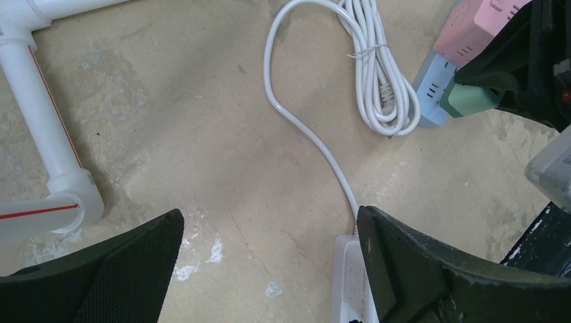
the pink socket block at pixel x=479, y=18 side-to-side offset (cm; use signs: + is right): +17.7
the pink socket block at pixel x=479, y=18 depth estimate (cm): 25.5
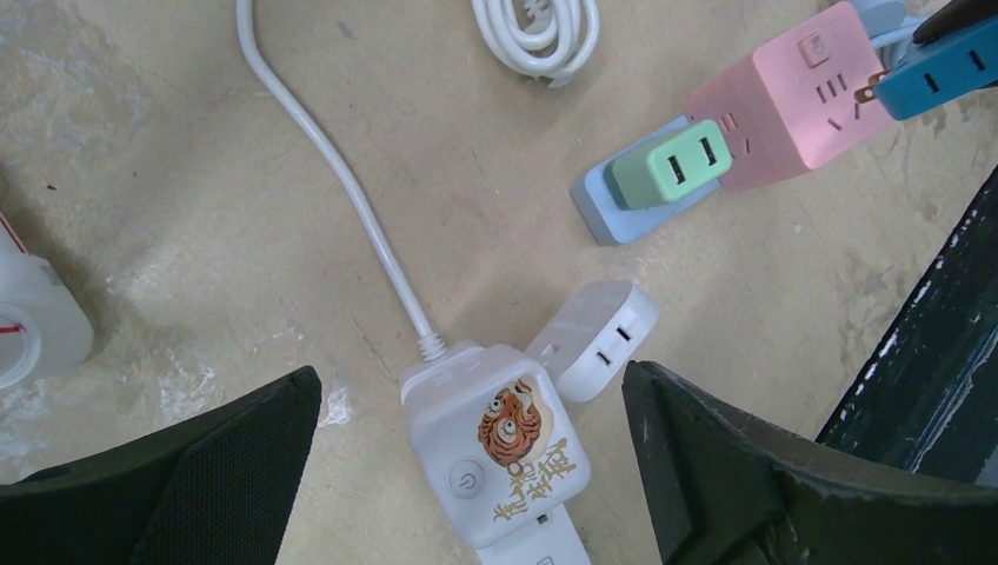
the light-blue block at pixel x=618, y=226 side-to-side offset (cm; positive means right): +6.7
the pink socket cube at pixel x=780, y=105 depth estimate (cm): 21.7
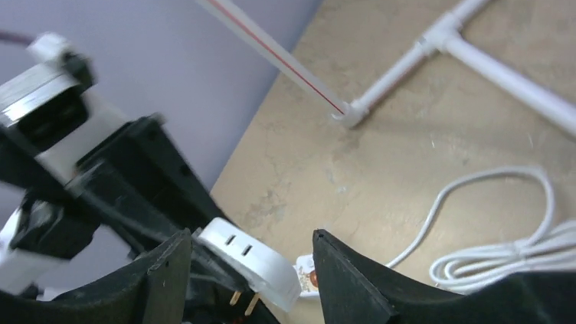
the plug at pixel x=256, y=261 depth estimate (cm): 20.1
